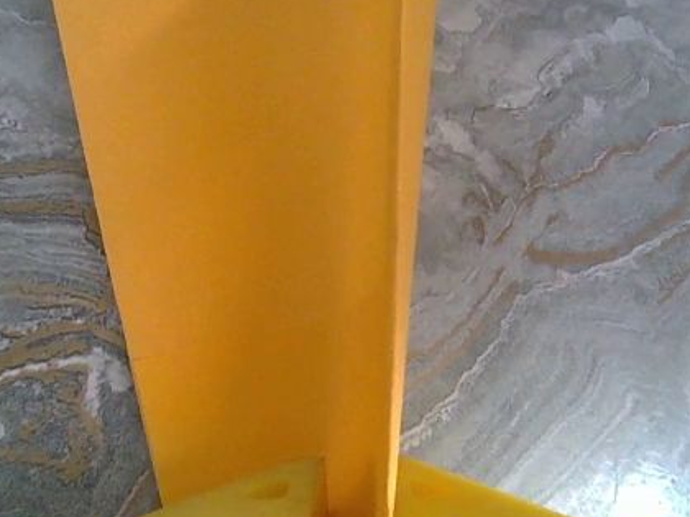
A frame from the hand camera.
Estimate the camera's range to the spot at pixel <669, 396>. Give it in cm. Answer in a sentence.

It's roughly 12 cm from the lens.

what depth is the spot at pixel <447, 174> at
Give it in cm. Answer in a sentence.

The spot at pixel <447, 174> sits about 12 cm away.

Who's closer to the camera, the spot at pixel <193, 337> or the spot at pixel <418, 4>? Tell me briefly.

The spot at pixel <193, 337>.

By what amount is the spot at pixel <623, 160> deeper than the spot at pixel <15, 327> (cm)? Answer in a sentence.

Depth difference is 5 cm.

So how far away from us is the spot at pixel <664, 84> in this picture (cm)? Answer in a sentence.

That's 15 cm.

